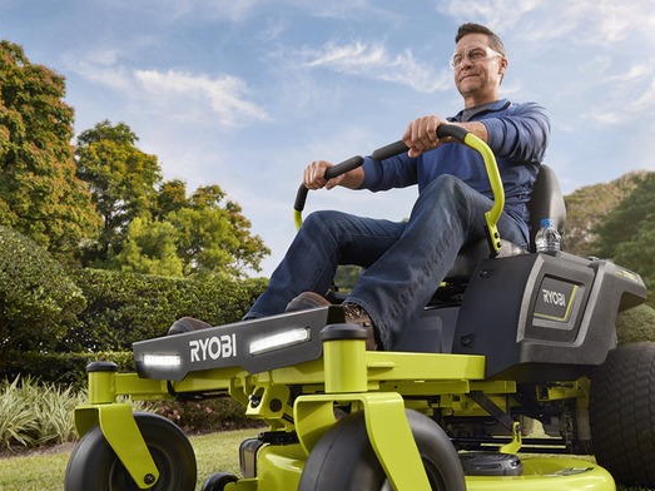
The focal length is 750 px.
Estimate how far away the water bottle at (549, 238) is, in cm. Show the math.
Edges: (548, 218), (548, 253)
Real size ≈ 11.9 cm
Size in the image = 253 - 218 = 35 px
Distance = focal length · real size / size in the image = 750 · 11.9 / 35 = 255.0 cm
